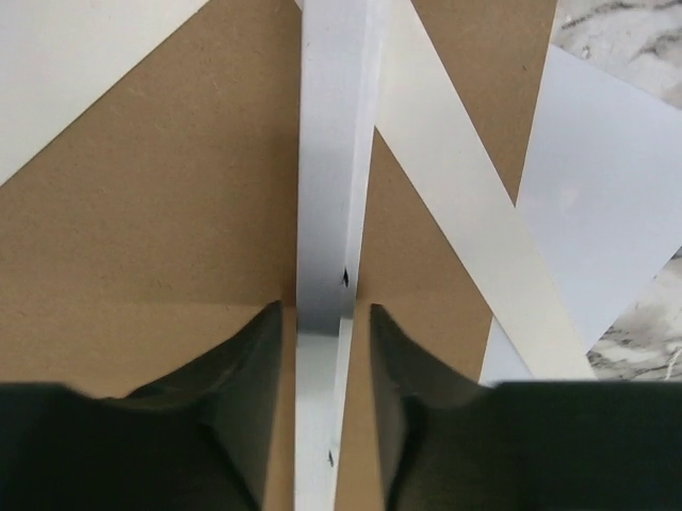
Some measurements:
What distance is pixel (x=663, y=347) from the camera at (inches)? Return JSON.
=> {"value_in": 7.6}
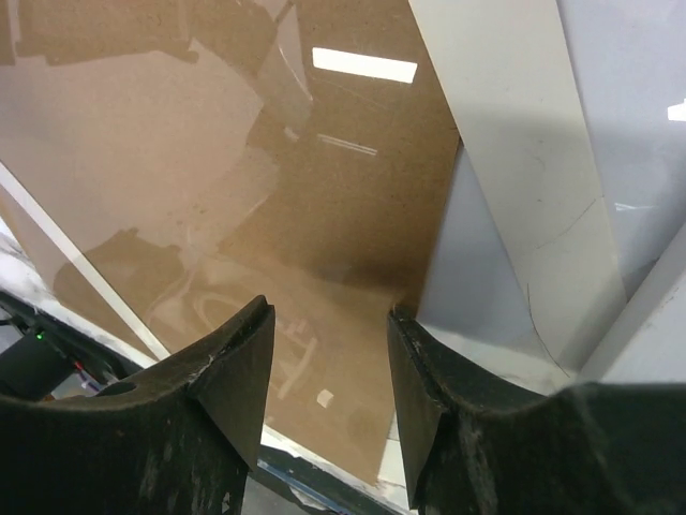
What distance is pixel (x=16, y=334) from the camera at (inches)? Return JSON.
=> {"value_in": 18.7}
